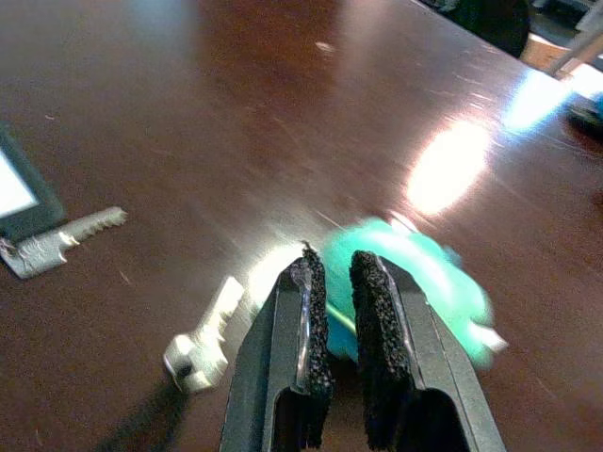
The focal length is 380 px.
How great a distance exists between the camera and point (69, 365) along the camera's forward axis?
0.444ft

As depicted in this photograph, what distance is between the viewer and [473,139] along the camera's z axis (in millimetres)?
302

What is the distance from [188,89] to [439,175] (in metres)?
0.176

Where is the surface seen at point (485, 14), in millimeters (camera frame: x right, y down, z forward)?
(410, -459, 854)

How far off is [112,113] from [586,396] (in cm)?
28.2

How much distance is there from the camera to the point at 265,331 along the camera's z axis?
0.079 m

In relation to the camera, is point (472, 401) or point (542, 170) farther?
point (542, 170)

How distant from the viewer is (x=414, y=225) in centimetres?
22.2

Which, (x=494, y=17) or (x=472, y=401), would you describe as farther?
(x=494, y=17)

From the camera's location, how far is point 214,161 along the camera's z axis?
0.710 feet

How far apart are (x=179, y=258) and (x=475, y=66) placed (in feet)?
1.209

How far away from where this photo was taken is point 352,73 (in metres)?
0.322

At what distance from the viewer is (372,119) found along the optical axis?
0.933ft

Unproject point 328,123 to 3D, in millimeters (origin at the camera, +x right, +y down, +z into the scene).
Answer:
(19, -67, 267)

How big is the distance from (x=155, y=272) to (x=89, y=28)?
8.09 inches

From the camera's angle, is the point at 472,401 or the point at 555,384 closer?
the point at 472,401

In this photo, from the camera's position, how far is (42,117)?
8.12 inches

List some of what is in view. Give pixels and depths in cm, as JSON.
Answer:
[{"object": "teal fob", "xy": [424, 277], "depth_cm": 14.6}]
